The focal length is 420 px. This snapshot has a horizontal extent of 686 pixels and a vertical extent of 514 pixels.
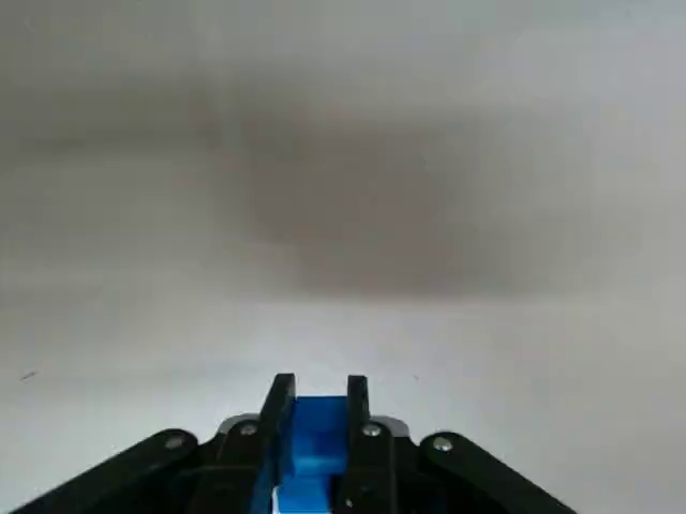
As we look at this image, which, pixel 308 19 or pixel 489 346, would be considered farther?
pixel 489 346

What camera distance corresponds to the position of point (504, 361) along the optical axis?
0.227 m

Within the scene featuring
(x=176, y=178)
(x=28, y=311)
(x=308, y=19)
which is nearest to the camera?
(x=308, y=19)

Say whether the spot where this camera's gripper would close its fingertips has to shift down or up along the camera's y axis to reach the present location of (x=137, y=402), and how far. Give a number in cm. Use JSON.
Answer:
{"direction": "down", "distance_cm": 3.1}

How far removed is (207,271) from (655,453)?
0.284 m

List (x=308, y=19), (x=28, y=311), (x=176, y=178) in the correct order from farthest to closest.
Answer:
(x=28, y=311), (x=176, y=178), (x=308, y=19)

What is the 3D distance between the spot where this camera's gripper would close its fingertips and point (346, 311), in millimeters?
66

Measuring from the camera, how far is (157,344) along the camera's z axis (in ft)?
0.738

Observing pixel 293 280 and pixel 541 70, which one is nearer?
pixel 541 70

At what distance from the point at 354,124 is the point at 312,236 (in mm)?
55

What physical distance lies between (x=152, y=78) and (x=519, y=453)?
0.281m

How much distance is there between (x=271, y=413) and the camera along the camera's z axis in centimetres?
12.0

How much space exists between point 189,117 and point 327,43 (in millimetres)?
67

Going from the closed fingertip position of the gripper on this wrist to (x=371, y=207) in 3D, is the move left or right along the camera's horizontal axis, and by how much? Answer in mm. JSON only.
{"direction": "right", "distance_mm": 21}

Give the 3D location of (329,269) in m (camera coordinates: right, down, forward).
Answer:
(-0.008, 0.003, 0.207)

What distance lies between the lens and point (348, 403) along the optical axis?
127mm

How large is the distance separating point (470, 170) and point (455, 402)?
132 mm

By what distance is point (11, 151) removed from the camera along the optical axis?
0.609 feet

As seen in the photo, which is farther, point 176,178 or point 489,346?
point 489,346

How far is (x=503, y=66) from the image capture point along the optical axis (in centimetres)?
17.1

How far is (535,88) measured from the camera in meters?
0.173

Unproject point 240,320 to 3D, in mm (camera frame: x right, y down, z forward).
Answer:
(-55, 30, 219)

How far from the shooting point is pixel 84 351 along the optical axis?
228 mm

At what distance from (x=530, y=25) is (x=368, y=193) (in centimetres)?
9.3

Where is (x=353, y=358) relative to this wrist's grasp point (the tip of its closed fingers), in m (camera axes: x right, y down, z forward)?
(0.013, 0.001, 0.071)

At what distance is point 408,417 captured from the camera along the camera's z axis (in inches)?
9.54

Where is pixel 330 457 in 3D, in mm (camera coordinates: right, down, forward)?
(-4, 58, 122)
